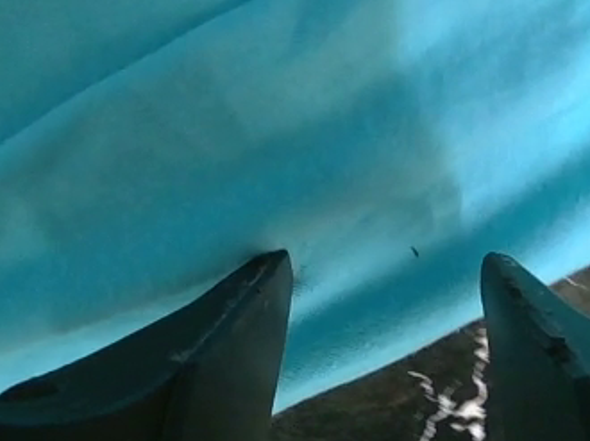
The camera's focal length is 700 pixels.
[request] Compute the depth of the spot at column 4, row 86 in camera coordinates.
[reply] 113 millimetres.
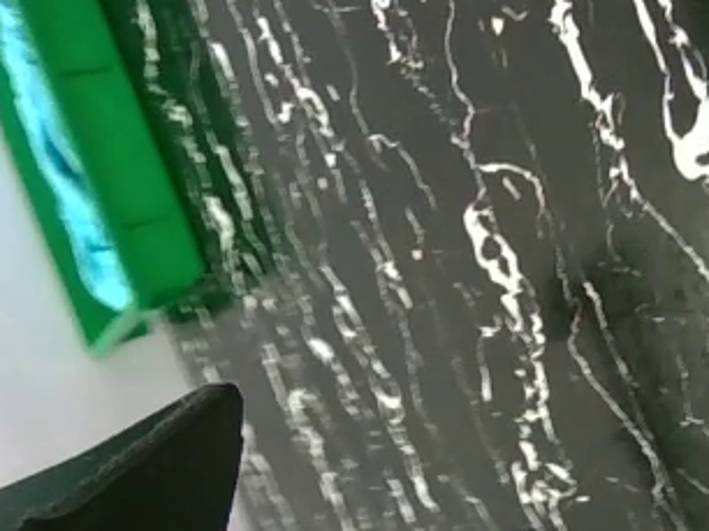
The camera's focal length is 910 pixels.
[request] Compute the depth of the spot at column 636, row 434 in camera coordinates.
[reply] 346 millimetres.
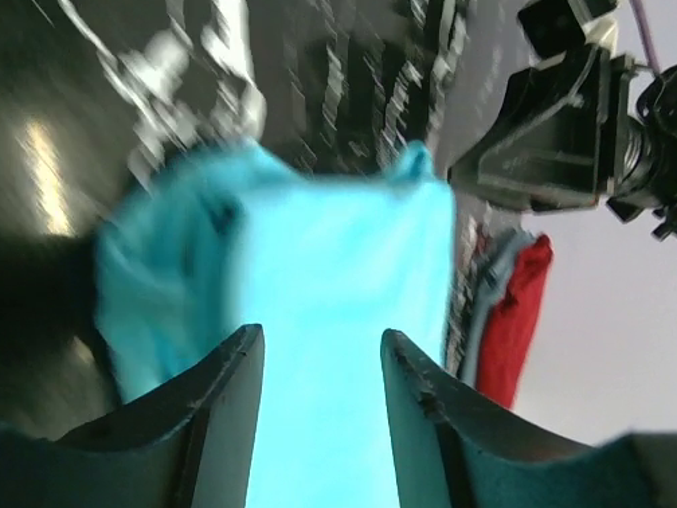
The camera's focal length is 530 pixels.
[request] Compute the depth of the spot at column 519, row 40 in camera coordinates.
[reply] 469 millimetres.
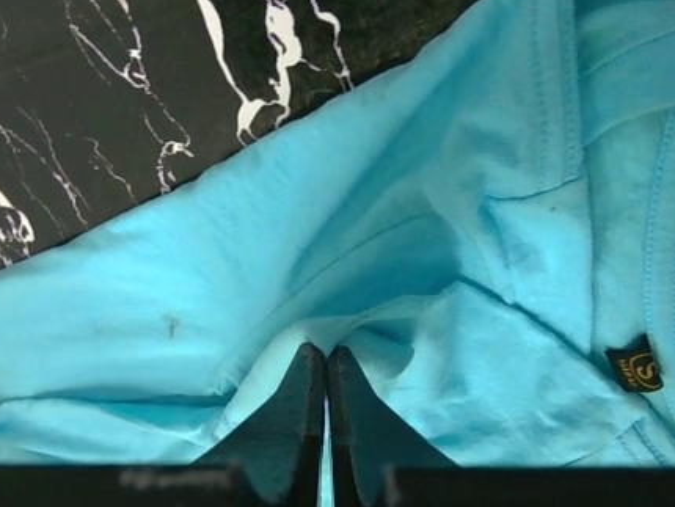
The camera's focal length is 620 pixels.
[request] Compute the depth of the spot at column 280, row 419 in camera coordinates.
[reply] 96 millimetres.
